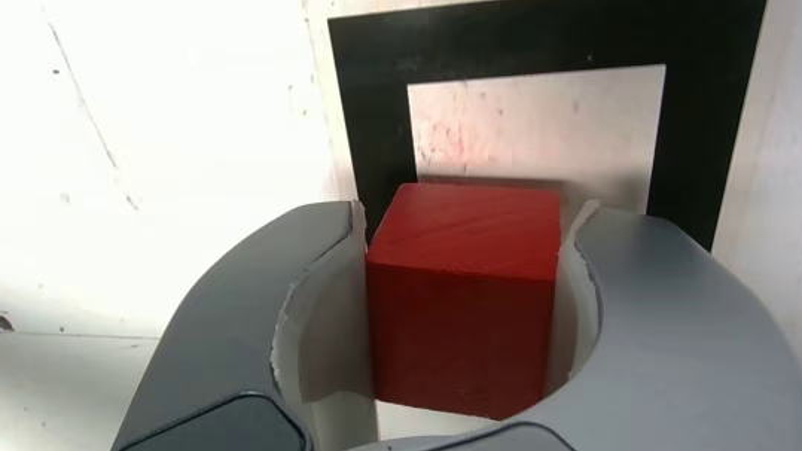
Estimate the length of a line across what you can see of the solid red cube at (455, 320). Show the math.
Actual size ≈ 5.5 cm
Edge pixels: (447, 409), (469, 186)
Apparent size = √((469 - 447)² + (409 - 186)²) = 224 px
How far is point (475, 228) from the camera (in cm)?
12.8
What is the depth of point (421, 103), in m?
0.151
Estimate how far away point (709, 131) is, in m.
0.141
